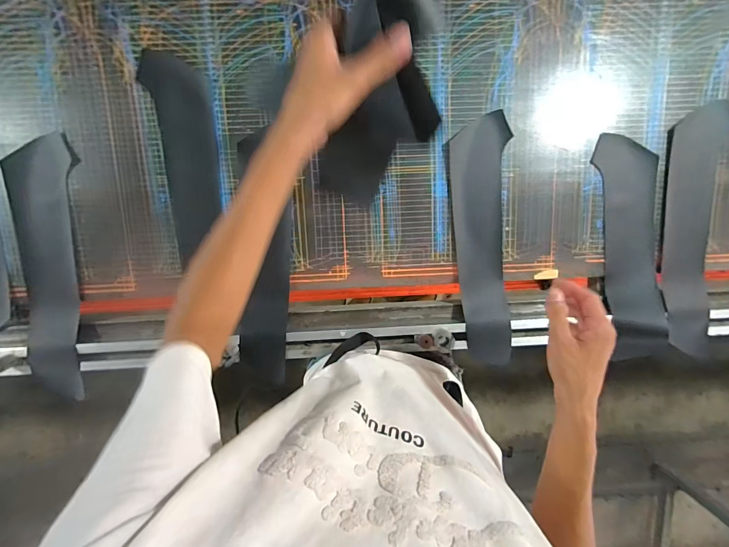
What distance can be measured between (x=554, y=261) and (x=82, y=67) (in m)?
0.898

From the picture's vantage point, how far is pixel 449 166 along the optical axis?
63.4 centimetres

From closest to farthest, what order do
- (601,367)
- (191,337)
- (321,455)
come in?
(321,455) < (191,337) < (601,367)

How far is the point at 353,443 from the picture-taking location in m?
0.359

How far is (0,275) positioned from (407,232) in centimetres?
72.2

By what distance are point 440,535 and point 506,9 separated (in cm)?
75.1

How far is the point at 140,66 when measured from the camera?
60.2cm

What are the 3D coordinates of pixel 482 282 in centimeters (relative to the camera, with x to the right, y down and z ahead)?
(22.1, 1.8, 66.8)

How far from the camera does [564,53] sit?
0.617 metres

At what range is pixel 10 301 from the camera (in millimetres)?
632

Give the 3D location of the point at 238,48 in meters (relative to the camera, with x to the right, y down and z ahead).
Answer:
(-0.213, -0.380, 0.604)

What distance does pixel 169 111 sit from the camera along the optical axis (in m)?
0.609

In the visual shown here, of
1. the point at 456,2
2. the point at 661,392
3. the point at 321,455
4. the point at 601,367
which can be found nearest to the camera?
the point at 321,455

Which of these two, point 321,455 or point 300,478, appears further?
point 321,455

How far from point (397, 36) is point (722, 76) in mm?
685

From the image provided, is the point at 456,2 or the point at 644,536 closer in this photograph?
the point at 456,2

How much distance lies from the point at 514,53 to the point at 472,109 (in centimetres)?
11.6

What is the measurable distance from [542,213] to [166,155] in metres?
0.680

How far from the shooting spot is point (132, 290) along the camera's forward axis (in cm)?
64.8

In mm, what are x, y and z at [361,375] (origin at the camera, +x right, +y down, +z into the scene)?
(-5, 140, 491)

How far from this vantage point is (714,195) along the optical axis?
0.662 metres

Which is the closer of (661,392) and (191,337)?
(191,337)

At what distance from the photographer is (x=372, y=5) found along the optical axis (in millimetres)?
317
